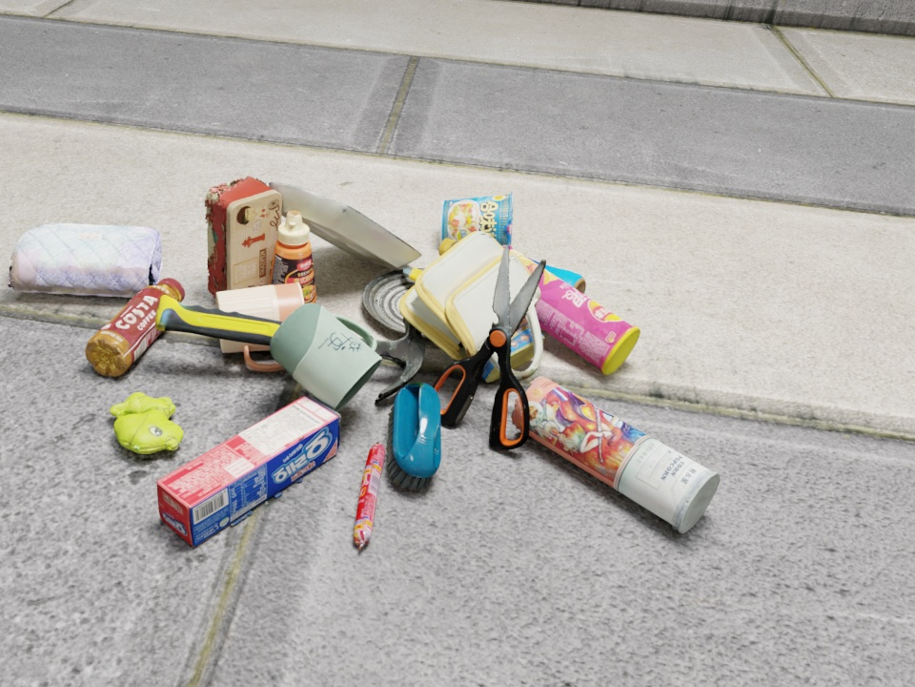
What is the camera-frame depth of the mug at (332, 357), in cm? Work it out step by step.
Opposite edges: (282, 321), (361, 388)
True size parallel to the image plane ≈ 11.6 cm
Apparent size = √((361 - 282)² + (388 - 321)²) = 104 px
Focal length ≈ 870 px
Depth = focal length · true size / apparent size = 870 · 11.6 / 104 = 97.0 cm
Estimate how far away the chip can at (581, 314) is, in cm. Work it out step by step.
Opposite edges: (538, 288), (631, 351)
True size parallel to the image plane ≈ 14.7 cm
Apparent size = √((631 - 538)² + (351 - 288)²) = 112 px
Depth = focal length · true size / apparent size = 870 · 14.7 / 112 = 114.2 cm
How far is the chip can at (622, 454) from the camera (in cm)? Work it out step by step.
Opposite edges: (528, 407), (707, 508)
True size parallel to the image plane ≈ 22.1 cm
Apparent size = √((707 - 528)² + (508 - 407)²) = 206 px
Depth = focal length · true size / apparent size = 870 · 22.1 / 206 = 93.3 cm
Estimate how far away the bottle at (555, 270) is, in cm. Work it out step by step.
Opposite edges: (439, 244), (585, 283)
True size parallel to the image plane ≈ 21.8 cm
Apparent size = √((585 - 439)² + (283 - 244)²) = 151 px
Depth = focal length · true size / apparent size = 870 · 21.8 / 151 = 125.6 cm
